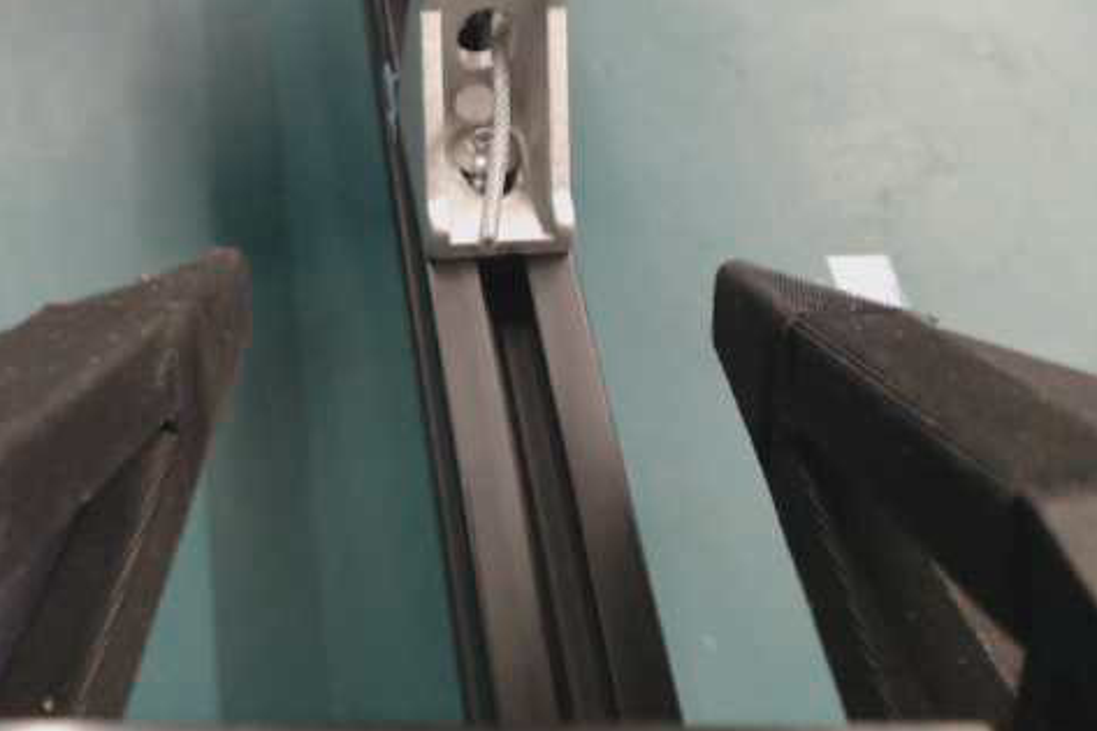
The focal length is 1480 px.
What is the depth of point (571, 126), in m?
0.254
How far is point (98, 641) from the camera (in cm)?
12.1
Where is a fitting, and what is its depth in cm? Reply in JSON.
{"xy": [534, 98], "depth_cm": 19.0}
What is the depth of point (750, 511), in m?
0.210
